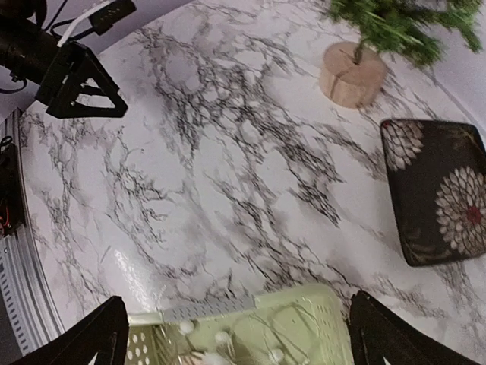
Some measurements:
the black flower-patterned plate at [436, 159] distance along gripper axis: 210 millimetres.
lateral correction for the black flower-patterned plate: Right by 277 millimetres.
